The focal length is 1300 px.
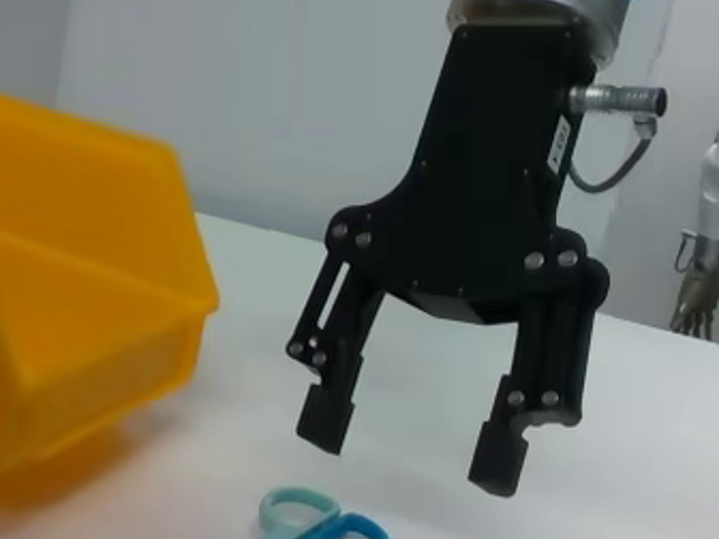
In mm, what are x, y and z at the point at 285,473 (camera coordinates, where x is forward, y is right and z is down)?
(550, -31, 86)

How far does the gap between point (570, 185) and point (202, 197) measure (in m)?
0.257

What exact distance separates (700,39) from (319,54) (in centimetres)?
183.7

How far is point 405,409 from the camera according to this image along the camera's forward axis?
64.5 cm

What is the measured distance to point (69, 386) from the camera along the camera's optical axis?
458 millimetres

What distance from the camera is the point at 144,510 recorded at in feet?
1.623

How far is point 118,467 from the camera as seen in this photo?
1.721 feet

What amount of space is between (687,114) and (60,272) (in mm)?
2201

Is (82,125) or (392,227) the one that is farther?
(82,125)

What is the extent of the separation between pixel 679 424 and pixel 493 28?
32.9 cm

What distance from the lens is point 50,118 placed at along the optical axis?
22.09 inches

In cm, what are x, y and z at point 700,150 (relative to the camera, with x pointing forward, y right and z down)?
(260.6, 66.1, -23.3)

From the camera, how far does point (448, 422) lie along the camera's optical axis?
641mm

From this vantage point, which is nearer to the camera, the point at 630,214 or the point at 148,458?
the point at 148,458

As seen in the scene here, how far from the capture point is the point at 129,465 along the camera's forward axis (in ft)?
1.728

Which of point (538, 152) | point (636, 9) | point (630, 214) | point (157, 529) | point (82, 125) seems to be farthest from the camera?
point (630, 214)

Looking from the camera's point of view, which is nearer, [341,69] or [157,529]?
[157,529]

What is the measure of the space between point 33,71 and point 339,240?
1.639ft

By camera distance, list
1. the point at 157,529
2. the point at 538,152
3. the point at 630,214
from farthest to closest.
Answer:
1. the point at 630,214
2. the point at 157,529
3. the point at 538,152

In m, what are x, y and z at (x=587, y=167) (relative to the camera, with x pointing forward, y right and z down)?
(0.883, 0.151, -0.068)

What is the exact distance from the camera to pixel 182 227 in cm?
54.6

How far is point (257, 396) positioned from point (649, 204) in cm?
214.7

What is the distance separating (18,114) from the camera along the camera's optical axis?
1.856 feet
